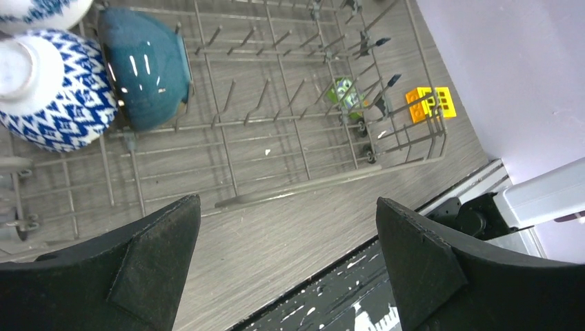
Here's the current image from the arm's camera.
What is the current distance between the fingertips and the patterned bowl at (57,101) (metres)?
0.226m
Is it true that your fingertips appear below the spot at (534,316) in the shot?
no
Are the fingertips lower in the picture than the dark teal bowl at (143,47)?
yes
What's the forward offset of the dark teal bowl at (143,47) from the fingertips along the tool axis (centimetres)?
16.6cm
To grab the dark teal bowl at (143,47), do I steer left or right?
left
